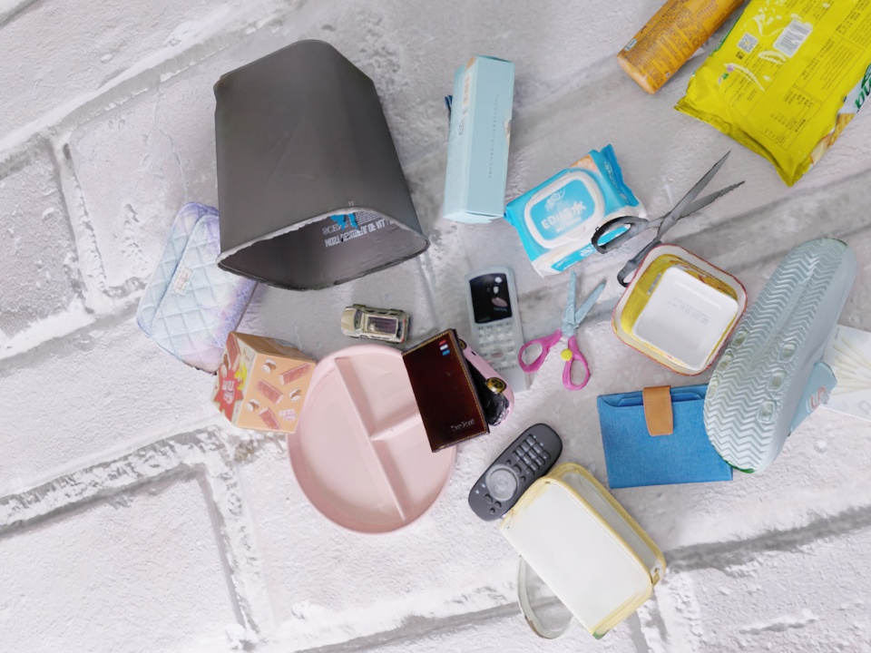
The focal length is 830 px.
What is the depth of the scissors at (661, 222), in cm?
86.4
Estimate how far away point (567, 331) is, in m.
0.914
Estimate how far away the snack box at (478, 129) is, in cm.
92.5
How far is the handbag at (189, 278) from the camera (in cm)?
105.9
